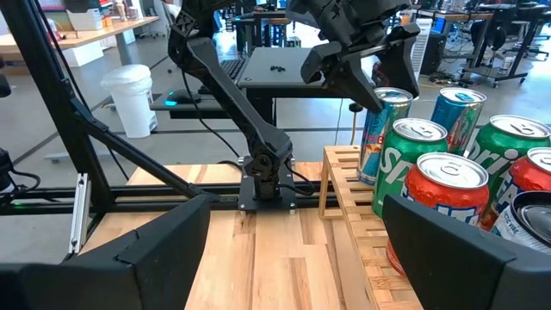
<question>Does the front-row green can at (416, 137) lie on the left-hand or right-hand side of the gripper?</question>
<answer>right</answer>
<question>Is the orange-red can at (446, 179) less than 80 mm from the gripper's fingertips?</question>
<answer>no</answer>
<question>What distance along the pointing axis separates the jaws from the front-row green can at (416, 137) in mm? Leave out the unit.</question>
<answer>175</answer>
